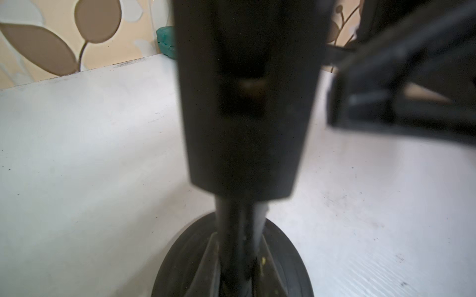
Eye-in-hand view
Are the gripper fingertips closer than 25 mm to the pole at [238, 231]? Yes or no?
No.
